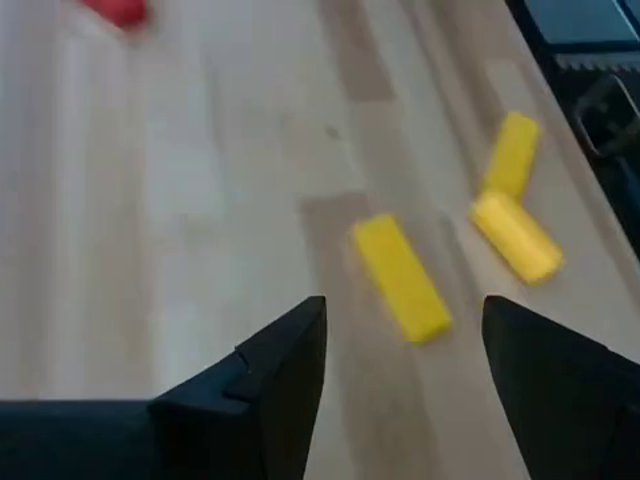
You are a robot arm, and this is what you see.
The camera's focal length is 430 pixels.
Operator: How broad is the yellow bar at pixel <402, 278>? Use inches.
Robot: 1.1 inches
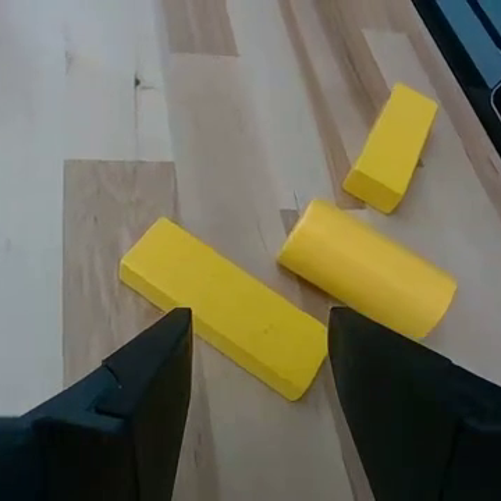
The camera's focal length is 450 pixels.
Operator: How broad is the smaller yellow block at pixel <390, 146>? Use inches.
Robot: 1.0 inches
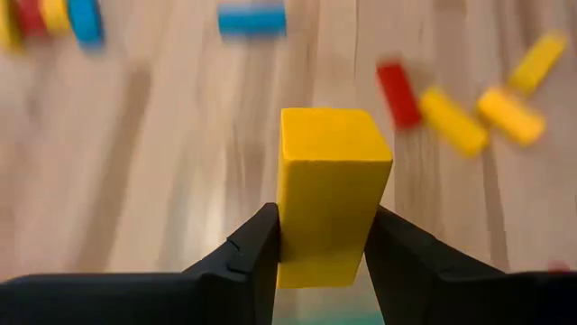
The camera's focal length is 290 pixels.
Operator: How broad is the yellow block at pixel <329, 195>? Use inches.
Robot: 1.1 inches
